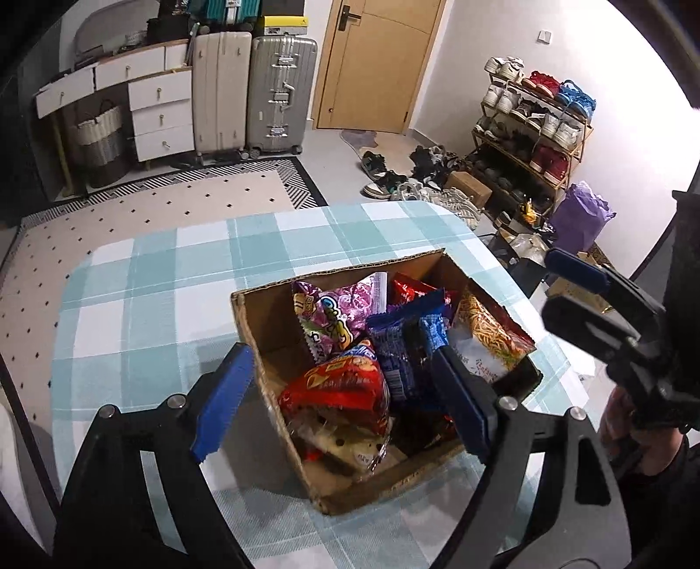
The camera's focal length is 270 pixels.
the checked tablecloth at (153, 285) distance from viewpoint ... 270 mm.
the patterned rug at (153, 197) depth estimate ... 1040 mm.
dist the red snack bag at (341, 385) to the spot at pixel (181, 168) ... 1568 mm.
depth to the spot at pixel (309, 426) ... 171 mm.
